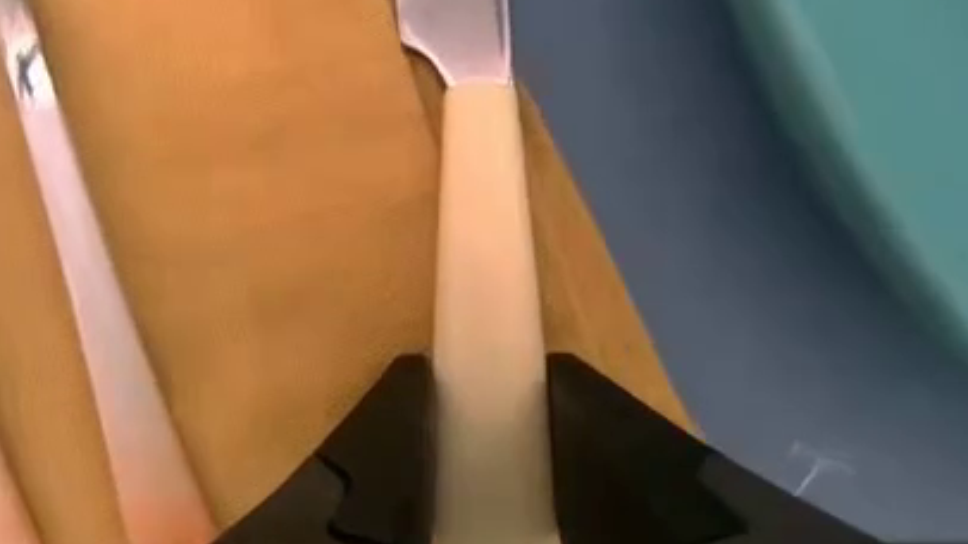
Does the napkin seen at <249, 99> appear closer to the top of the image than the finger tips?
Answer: yep
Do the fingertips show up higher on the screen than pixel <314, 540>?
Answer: yep
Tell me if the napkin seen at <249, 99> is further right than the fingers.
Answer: nope
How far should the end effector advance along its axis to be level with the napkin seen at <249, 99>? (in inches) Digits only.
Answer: 0.5
